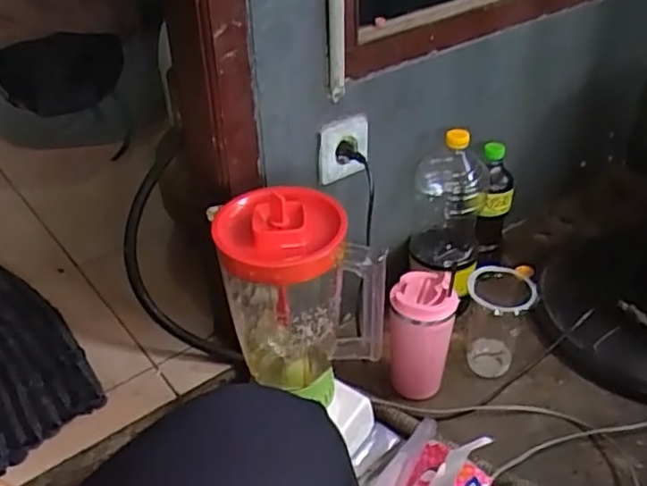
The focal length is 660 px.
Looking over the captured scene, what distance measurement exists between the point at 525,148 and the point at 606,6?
26.1cm

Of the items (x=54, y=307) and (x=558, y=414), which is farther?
(x=54, y=307)

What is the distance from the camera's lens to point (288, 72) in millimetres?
770

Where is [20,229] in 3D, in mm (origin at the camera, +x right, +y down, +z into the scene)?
(-533, -24, 1151)

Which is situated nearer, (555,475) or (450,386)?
(555,475)

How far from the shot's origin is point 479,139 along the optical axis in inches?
41.37

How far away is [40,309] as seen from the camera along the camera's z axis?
1010 mm

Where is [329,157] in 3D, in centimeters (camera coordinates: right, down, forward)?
(0.7, -10.9, 83.5)

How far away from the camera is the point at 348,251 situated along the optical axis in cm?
64.8

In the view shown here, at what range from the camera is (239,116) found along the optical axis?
0.736m

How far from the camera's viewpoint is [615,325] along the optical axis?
3.131 ft

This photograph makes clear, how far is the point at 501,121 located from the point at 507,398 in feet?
1.447

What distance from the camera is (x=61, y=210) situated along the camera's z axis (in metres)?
1.263

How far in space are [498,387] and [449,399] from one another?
0.073 metres

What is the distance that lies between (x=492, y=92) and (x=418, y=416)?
19.89 inches

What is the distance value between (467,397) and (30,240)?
774 millimetres

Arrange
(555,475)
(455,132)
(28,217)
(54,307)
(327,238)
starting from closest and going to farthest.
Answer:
1. (327,238)
2. (555,475)
3. (455,132)
4. (54,307)
5. (28,217)

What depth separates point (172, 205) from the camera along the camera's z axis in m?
1.074

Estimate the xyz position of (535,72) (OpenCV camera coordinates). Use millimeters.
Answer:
(338, -271, 1043)

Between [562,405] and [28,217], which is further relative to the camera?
[28,217]

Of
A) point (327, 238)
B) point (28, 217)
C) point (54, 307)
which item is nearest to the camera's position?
point (327, 238)

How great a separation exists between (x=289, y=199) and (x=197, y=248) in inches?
15.44

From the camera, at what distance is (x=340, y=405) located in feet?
2.658
